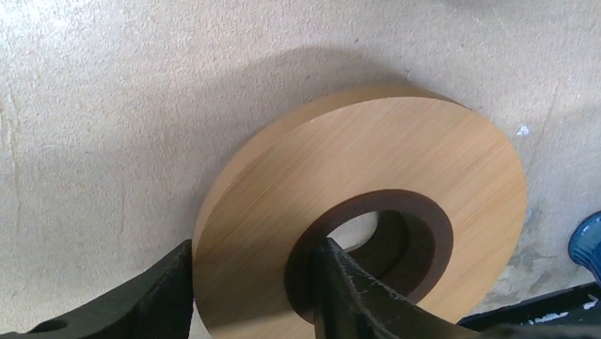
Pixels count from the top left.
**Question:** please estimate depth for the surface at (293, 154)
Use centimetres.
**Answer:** The surface at (293, 154) appears at a camera distance of 11.7 cm.

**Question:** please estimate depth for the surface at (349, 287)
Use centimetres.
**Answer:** The surface at (349, 287) appears at a camera distance of 9.5 cm.

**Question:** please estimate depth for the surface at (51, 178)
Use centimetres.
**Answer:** The surface at (51, 178) appears at a camera distance of 12.5 cm.

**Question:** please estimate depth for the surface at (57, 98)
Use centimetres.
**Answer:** The surface at (57, 98) appears at a camera distance of 11.7 cm.

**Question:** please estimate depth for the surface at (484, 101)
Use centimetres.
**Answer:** The surface at (484, 101) appears at a camera distance of 15.7 cm.

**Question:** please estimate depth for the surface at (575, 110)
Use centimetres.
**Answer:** The surface at (575, 110) appears at a camera distance of 17.0 cm.

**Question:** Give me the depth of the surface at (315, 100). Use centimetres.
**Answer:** The surface at (315, 100) is at a depth of 13.9 cm.

